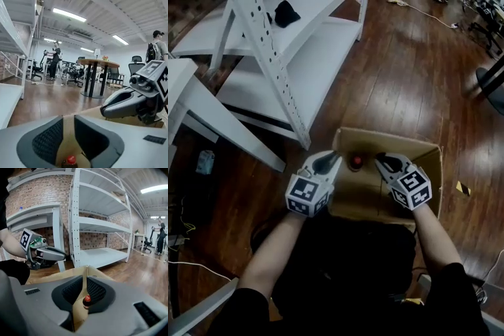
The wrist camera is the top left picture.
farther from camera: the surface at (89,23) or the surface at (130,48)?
the surface at (130,48)
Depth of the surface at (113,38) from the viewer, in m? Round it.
roughly 4.4 m
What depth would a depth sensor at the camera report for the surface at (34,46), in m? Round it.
roughly 3.9 m
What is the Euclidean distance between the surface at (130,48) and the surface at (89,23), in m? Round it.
roughly 2.9 m
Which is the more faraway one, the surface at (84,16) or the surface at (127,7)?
the surface at (84,16)
